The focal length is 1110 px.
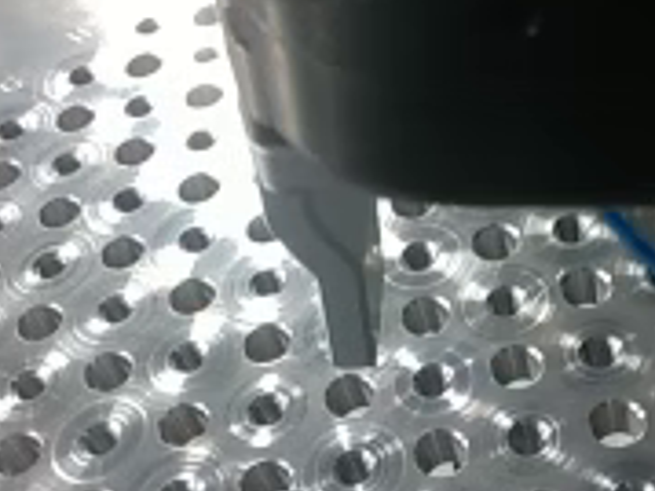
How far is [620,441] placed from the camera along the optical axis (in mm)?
174

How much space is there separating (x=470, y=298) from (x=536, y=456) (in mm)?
34

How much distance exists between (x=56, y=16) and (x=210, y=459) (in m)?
0.139

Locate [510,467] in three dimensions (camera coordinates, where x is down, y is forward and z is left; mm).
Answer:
(34, 170, -28)

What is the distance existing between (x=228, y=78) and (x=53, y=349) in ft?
0.243

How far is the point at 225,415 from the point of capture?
0.190 m

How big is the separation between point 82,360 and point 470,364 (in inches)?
2.77

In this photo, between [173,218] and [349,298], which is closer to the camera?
[349,298]

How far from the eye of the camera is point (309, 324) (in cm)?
19.9

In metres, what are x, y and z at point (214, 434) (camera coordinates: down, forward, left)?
(0.031, 0.188, 0.019)

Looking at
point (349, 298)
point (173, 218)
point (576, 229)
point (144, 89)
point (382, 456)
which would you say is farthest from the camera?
point (144, 89)

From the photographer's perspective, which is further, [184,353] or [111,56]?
[111,56]

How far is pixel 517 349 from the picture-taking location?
18.5 centimetres

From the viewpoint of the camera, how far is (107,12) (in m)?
0.277

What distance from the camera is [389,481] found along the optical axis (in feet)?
0.569

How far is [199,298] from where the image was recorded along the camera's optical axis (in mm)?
212

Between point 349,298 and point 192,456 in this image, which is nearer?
point 349,298

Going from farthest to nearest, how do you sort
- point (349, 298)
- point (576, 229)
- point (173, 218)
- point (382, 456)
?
point (173, 218) → point (576, 229) → point (382, 456) → point (349, 298)

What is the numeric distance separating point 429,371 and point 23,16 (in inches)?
5.99

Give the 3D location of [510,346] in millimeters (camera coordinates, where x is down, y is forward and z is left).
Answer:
(17, 185, -31)

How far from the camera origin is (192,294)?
0.212m

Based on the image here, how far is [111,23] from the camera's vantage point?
0.901 ft
